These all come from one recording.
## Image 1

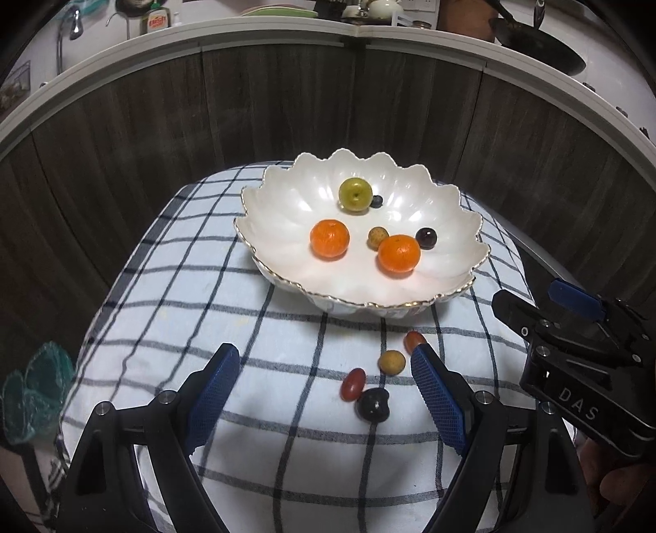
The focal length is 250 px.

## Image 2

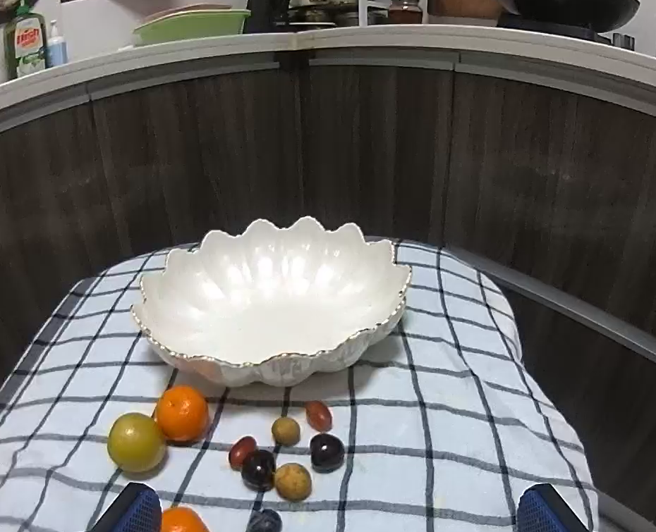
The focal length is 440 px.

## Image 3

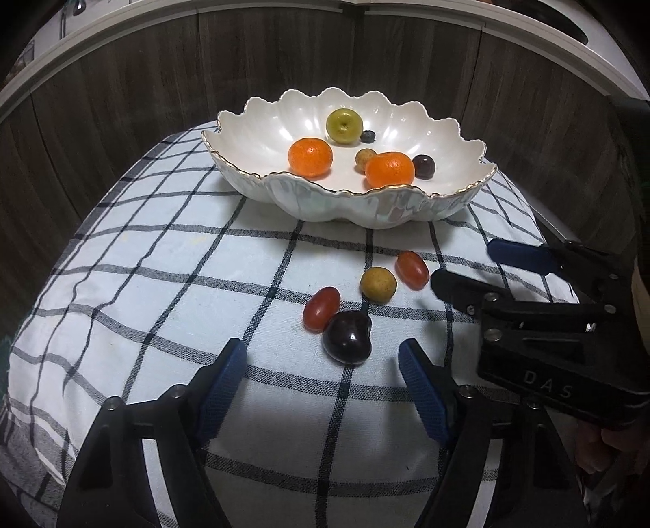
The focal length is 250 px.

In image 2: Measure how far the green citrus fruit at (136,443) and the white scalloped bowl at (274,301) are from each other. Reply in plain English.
The distance separating the green citrus fruit at (136,443) and the white scalloped bowl at (274,301) is roughly 25.7 cm.
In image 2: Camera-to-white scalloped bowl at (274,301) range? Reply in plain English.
Relative to the camera, the white scalloped bowl at (274,301) sits at a depth of 51.2 cm.
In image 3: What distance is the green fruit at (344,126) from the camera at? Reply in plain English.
The distance from the camera to the green fruit at (344,126) comes out to 26.6 cm.
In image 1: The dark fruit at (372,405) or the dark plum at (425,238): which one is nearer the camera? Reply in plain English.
Of the dark fruit at (372,405) and the dark plum at (425,238), the camera is closer to the dark fruit.
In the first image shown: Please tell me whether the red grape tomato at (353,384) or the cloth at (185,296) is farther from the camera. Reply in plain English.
Given the red grape tomato at (353,384) and the cloth at (185,296), the farther one from the lens is the cloth.
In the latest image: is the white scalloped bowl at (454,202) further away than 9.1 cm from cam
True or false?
true
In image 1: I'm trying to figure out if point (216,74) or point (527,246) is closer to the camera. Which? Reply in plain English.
Between point (216,74) and point (527,246), the one closer to the camera is point (216,74).
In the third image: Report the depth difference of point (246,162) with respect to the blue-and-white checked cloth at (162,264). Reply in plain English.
With the blue-and-white checked cloth at (162,264) set to zero depth, point (246,162) sits at 5.8 cm.
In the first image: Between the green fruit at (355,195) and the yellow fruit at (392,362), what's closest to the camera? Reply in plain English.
Between the yellow fruit at (392,362) and the green fruit at (355,195), the nearer to the camera turns out to be the yellow fruit.
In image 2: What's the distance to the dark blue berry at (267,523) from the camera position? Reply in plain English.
The dark blue berry at (267,523) appears at a camera distance of 24.8 cm.
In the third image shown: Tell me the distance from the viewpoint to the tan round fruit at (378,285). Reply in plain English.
Looking through the camera, the tan round fruit at (378,285) is about 14.9 cm away.
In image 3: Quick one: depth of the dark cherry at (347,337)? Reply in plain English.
The dark cherry at (347,337) lies at roughly 12.2 cm from the camera.
